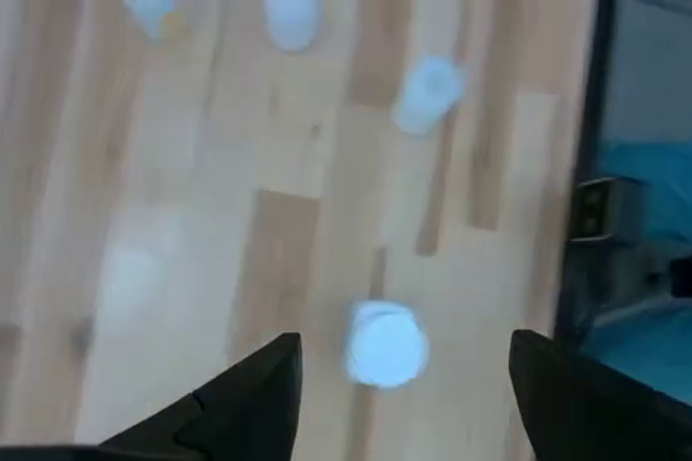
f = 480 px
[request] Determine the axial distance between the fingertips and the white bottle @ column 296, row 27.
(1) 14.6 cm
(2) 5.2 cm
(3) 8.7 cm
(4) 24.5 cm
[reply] (4)
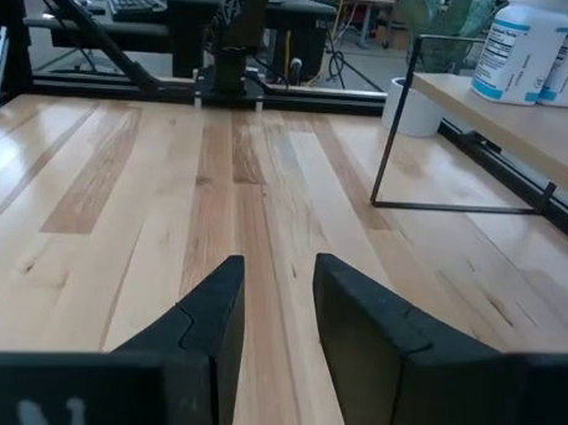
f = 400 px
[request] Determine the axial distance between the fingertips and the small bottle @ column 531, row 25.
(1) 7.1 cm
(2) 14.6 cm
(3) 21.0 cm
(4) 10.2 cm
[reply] (3)
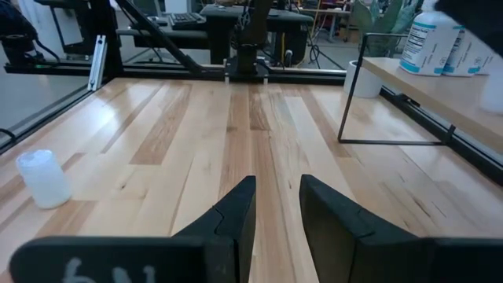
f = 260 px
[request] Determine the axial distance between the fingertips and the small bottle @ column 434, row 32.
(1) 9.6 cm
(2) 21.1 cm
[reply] (2)
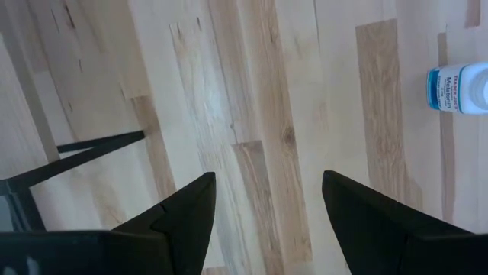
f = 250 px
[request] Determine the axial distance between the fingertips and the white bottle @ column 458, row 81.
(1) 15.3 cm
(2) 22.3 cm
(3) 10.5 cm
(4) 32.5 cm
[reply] (1)
